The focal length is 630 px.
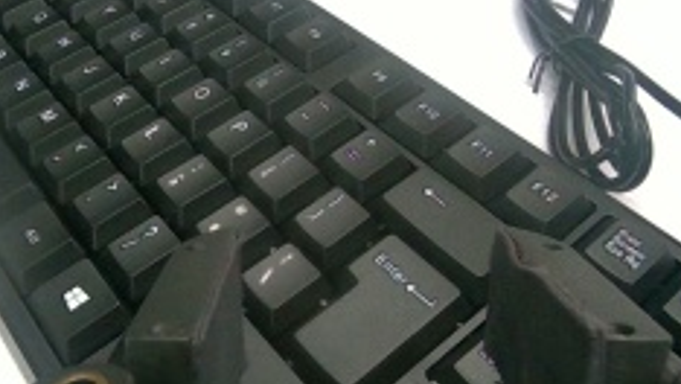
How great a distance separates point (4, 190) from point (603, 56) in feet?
0.567

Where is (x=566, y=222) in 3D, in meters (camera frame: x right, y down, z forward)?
(0.051, 0.007, 0.147)

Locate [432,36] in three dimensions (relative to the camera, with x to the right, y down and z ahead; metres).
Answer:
(0.032, -0.054, 0.230)

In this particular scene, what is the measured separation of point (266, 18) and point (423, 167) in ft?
0.252

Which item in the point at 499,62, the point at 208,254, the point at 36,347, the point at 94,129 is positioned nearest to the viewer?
the point at 208,254

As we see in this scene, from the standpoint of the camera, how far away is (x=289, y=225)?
14.9cm

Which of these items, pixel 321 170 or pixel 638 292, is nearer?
pixel 638 292

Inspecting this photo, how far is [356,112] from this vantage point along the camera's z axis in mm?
177

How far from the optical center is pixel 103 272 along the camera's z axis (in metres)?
0.148

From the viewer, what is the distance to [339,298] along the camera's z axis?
0.138m

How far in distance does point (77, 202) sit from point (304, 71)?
0.246 feet

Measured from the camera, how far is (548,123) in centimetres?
20.0

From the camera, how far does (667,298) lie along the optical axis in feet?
0.436

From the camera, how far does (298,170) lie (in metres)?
0.158

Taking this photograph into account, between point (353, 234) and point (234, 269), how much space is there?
2.21 inches

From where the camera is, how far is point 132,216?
152mm

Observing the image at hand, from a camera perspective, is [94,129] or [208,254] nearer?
[208,254]

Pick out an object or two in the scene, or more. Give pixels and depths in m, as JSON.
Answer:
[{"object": "Enter key", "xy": [394, 295], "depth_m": 0.134}]
